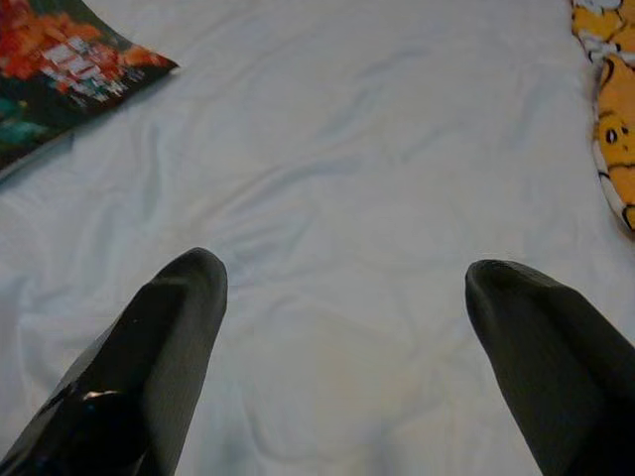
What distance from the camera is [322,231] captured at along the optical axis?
0.285 meters

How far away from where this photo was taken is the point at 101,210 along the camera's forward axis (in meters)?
0.270

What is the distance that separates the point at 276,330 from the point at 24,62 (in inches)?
12.47

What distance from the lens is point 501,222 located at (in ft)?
1.060

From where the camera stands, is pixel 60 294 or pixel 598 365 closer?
pixel 598 365

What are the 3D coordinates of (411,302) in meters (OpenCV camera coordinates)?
(0.061, 0.044, 0.259)

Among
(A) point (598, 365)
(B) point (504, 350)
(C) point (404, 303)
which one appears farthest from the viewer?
(C) point (404, 303)

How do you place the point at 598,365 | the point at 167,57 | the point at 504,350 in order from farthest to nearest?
the point at 167,57, the point at 504,350, the point at 598,365

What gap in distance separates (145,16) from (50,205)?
0.956 feet

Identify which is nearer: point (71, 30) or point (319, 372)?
point (319, 372)

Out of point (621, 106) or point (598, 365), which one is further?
point (621, 106)

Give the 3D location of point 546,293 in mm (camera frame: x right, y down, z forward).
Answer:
(43, 11, 75)

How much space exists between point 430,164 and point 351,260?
0.140 meters

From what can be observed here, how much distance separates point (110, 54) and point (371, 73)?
0.863 ft

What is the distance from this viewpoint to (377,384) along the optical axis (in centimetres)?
22.6

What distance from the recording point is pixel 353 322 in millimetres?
245

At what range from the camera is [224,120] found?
0.352m

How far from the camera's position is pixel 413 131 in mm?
386

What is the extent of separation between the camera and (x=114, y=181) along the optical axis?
28.7cm

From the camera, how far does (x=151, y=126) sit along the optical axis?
0.333 m

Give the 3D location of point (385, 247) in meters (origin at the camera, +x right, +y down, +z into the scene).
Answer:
(0.048, 0.009, 0.285)

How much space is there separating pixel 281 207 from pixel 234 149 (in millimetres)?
74

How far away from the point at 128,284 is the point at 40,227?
0.073 meters
